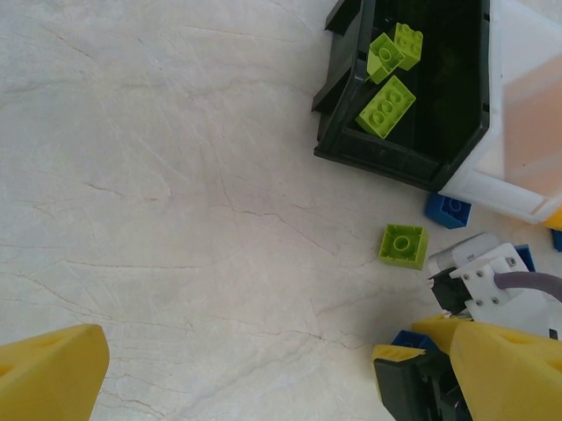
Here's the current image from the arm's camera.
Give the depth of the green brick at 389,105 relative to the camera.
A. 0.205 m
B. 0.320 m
B
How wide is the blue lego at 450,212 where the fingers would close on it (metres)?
0.026 m.
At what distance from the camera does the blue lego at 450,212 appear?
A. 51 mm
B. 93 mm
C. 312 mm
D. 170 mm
C
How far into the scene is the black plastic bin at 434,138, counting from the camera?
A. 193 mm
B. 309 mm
B
